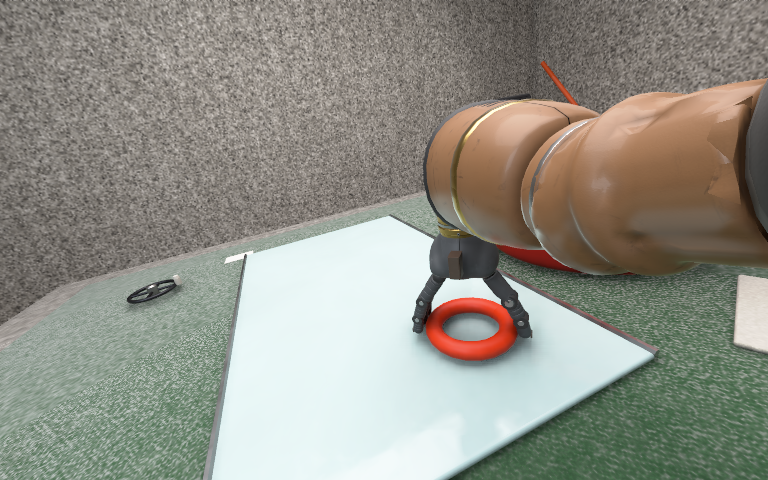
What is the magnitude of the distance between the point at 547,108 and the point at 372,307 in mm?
465

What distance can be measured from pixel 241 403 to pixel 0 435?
15.07 inches

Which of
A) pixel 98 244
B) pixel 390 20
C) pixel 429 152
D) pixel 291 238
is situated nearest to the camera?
pixel 429 152

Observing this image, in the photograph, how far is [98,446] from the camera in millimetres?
397

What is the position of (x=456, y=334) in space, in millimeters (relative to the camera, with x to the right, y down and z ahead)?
(112, 146, 465)

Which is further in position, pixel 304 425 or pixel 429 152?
pixel 304 425

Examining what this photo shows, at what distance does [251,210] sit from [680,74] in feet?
8.400

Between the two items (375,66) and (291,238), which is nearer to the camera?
(291,238)

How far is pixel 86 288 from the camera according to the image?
1001mm

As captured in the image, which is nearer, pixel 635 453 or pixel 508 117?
pixel 508 117

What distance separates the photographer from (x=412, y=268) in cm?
70.1

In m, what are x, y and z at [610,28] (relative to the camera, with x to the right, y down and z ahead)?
(1.392, -1.300, 1.843)

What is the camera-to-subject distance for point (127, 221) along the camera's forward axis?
5.613 ft

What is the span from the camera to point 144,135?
1635 mm

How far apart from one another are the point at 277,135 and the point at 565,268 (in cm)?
178.7

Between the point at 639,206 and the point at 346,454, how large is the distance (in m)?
0.348

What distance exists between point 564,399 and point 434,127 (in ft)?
7.074

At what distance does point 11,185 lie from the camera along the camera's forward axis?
150.0 centimetres

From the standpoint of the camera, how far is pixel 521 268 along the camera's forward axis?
0.636 m

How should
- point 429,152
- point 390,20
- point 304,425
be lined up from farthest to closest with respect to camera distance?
point 390,20 → point 304,425 → point 429,152

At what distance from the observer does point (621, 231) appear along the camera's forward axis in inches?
4.46

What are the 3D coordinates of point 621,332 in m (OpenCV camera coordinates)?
(0.321, 0.125, 0.406)

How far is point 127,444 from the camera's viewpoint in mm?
392
